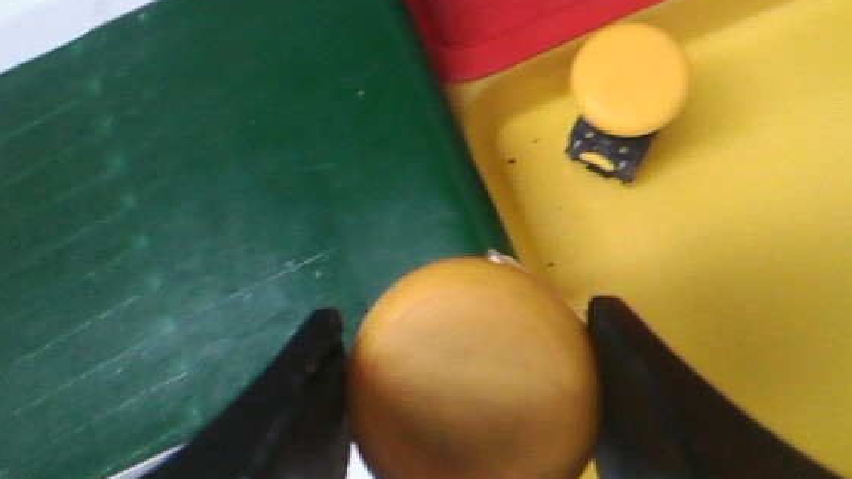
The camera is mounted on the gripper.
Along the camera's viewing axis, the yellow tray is 30.0 cm out.
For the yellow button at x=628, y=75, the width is 3.8 cm.
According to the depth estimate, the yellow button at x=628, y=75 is 24.6 cm from the camera.
